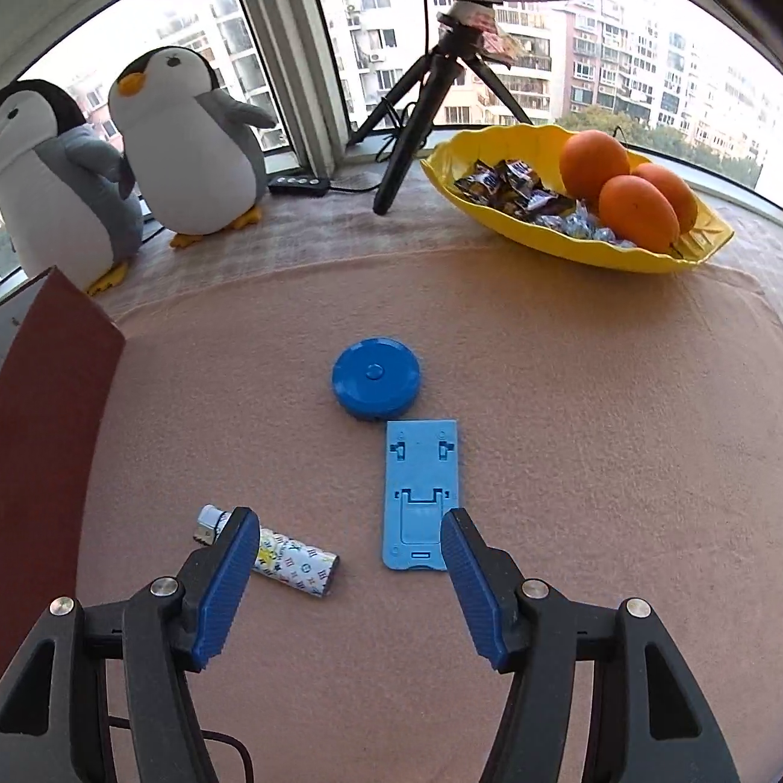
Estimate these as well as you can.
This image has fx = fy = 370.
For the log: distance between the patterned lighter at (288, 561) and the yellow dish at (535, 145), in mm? A straight line from the patterned lighter at (288, 561) to the yellow dish at (535, 145) would be 417 mm long.
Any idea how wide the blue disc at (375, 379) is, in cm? From the image, the width of the blue disc at (375, 379) is estimated at 4.9 cm.
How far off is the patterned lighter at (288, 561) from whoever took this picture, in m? Looking through the camera, the patterned lighter at (288, 561) is about 0.171 m away.
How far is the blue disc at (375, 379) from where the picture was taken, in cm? From the viewpoint of this photo, the blue disc at (375, 379) is 20.3 cm away.
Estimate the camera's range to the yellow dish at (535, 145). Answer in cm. The distance from the camera to the yellow dish at (535, 145) is 26.2 cm.
